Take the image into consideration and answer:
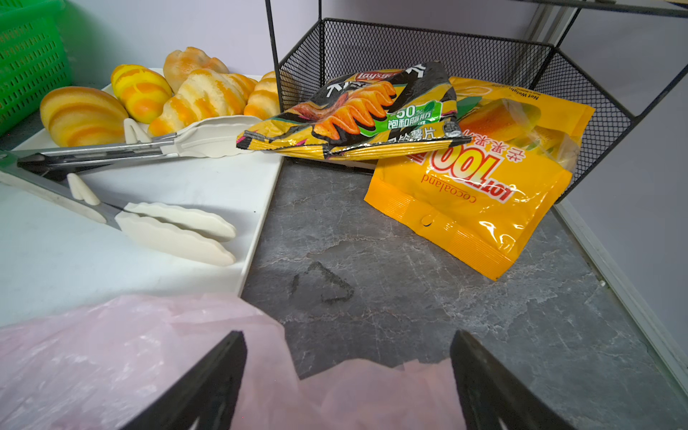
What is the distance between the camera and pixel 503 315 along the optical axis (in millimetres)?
183

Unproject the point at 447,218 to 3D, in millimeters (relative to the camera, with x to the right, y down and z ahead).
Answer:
(82, 9, 199)

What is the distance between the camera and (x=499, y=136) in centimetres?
18.5

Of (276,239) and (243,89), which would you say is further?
(243,89)

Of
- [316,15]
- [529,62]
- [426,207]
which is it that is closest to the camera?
[426,207]

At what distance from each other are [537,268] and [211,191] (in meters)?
0.31

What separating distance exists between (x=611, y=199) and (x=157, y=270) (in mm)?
389

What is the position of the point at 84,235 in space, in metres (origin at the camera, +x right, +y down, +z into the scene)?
(-0.217, 0.023, 0.199)

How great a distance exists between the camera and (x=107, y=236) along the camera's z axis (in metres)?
0.20

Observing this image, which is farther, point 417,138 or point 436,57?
point 436,57

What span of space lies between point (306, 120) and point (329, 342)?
16.9 centimetres

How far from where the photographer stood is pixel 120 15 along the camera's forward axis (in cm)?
34.1

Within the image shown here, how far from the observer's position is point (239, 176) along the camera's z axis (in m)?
0.25

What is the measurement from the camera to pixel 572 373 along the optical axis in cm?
16.0

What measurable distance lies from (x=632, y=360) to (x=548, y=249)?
0.281ft

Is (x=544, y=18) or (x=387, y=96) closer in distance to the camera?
(x=387, y=96)

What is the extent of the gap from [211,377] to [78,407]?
119 millimetres

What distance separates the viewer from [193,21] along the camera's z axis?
34.6 centimetres

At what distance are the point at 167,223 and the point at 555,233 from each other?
0.34 meters

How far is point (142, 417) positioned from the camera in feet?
0.18

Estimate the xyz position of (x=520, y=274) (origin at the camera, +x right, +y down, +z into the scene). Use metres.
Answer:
(0.146, 0.054, 0.205)

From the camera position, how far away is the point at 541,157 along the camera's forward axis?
170mm

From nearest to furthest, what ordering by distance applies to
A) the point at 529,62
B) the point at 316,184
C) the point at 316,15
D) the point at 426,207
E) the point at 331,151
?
the point at 331,151
the point at 426,207
the point at 316,184
the point at 529,62
the point at 316,15
